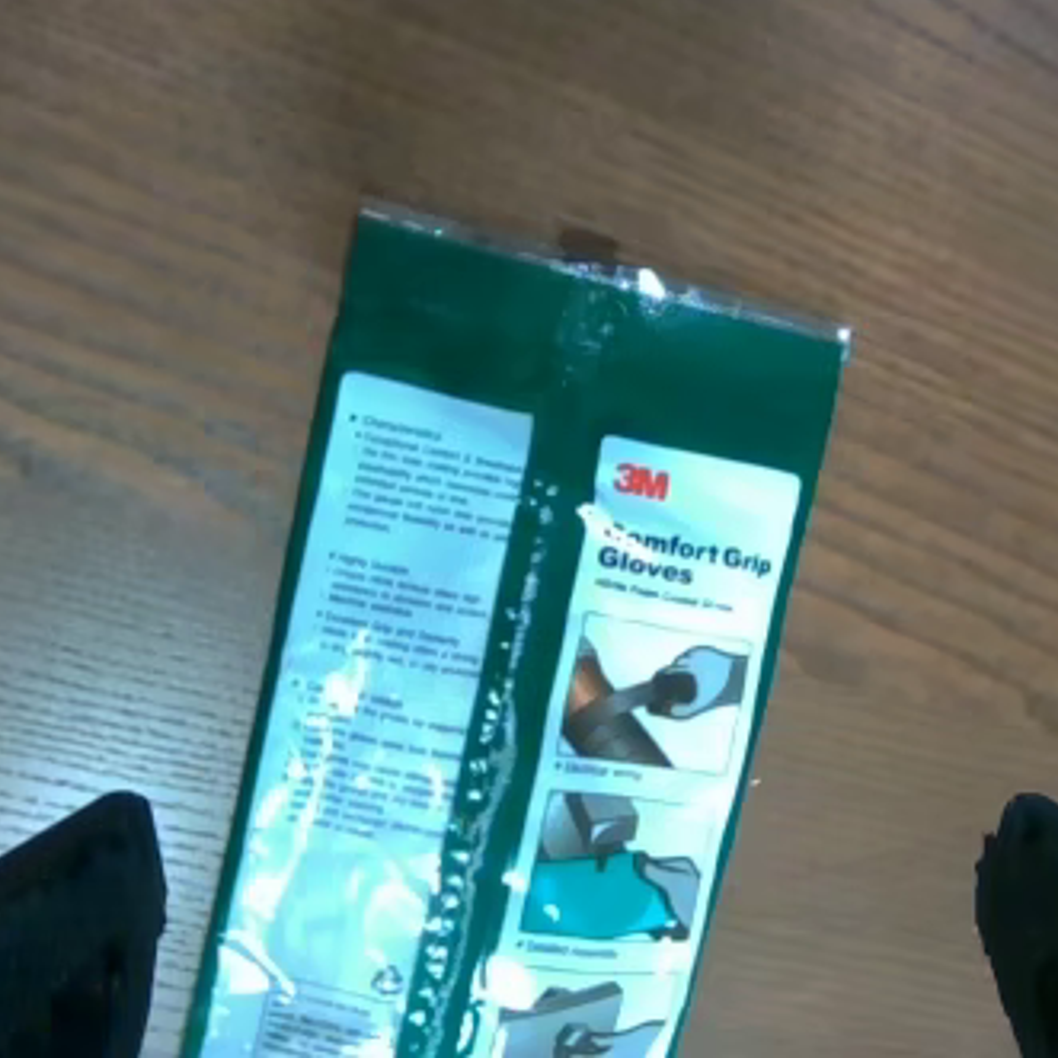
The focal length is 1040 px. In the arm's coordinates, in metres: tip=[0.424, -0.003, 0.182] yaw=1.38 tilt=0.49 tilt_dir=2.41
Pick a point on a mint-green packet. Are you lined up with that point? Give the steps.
Mint-green packet: at (573, 417)
Going straight down, the gripper lands at: (383, 583)
Gap right in the picture ≈ 0.050 m
Gap up in the picture ≈ 0.044 m
Picture right, in the arm's axes = (cos(yaw), sin(yaw)) = (cos(1.38), sin(1.38)) = (0.190, 0.982)
Picture up, in the arm's axes = (-sin(yaw), cos(yaw)) = (-0.982, 0.190)
Move = gap right * picture right + gap up * picture up = 0.050 * (0.190, 0.982) + 0.044 * (-0.982, 0.190) = (-0.034, 0.057) m
New position = tip + move = (0.424, -0.003) + (-0.034, 0.057) = (0.390, 0.054) m
Distance to move = sqrt((-0.034)^2 + 0.057^2) = 0.066 m
Lined up (within 0.02 m)? 0.066 >= 0.02, so no
